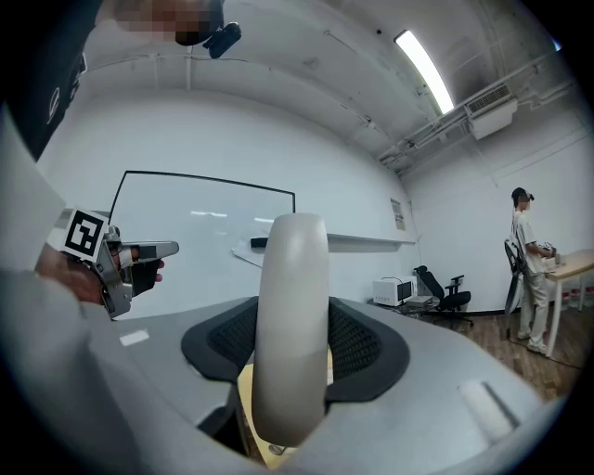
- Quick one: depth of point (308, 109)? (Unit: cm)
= 156
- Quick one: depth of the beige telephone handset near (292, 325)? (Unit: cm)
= 8
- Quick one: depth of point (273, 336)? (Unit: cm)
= 7
